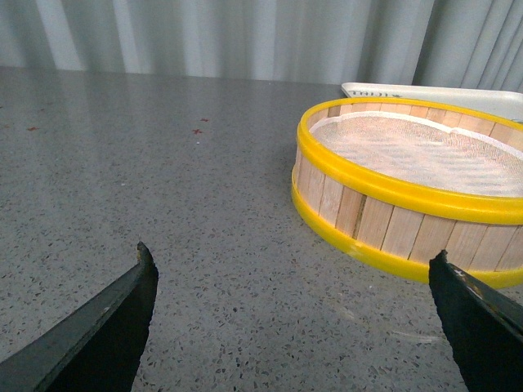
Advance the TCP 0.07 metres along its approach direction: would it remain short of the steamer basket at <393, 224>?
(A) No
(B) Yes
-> (B)
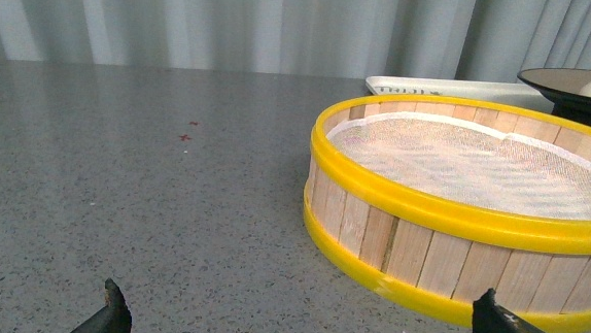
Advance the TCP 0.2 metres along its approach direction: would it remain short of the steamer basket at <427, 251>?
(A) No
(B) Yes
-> (A)
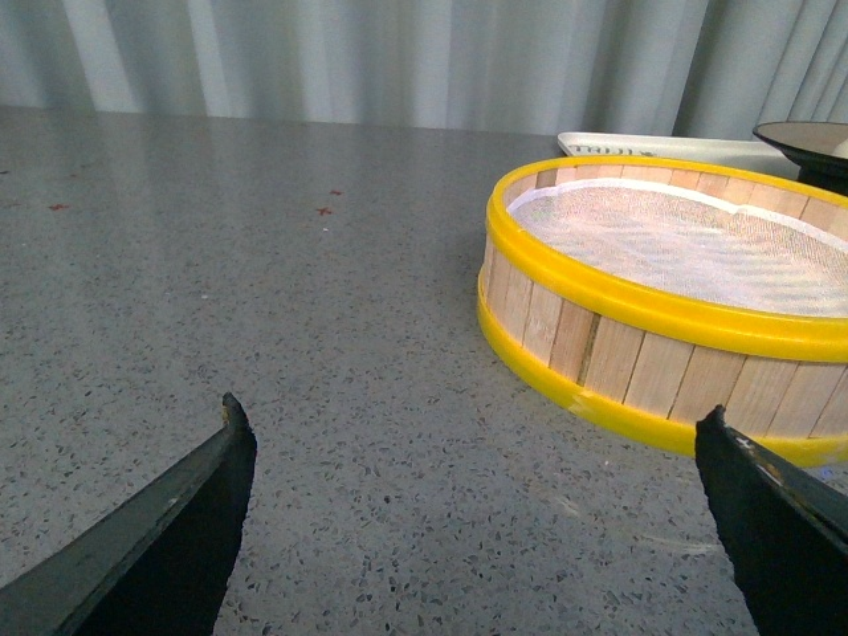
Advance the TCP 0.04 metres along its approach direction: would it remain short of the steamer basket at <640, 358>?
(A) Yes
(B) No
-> (A)
